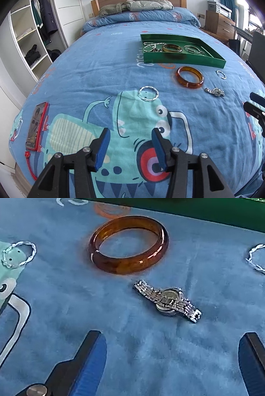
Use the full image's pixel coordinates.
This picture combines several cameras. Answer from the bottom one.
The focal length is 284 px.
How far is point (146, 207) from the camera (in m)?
0.31
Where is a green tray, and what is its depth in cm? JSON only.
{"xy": [212, 203], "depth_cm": 27.9}
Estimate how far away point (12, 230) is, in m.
0.30
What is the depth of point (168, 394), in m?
0.16
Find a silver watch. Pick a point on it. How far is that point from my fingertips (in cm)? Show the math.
Where the fingertips would meet: at (175, 341), depth ≈ 12.9 cm
Silver watch: at (167, 301), depth ≈ 21.3 cm
Forward = object depth − fingertip depth = 21.3 − 12.9 = 8.4 cm
Right of the fingertips ≈ -0.5 cm
Down from the fingertips ≈ -0.8 cm
Straight-line distance = √(forward² + right² + down²) = √(8.4² + (-0.5)² + (-0.8)²) = 8.5 cm
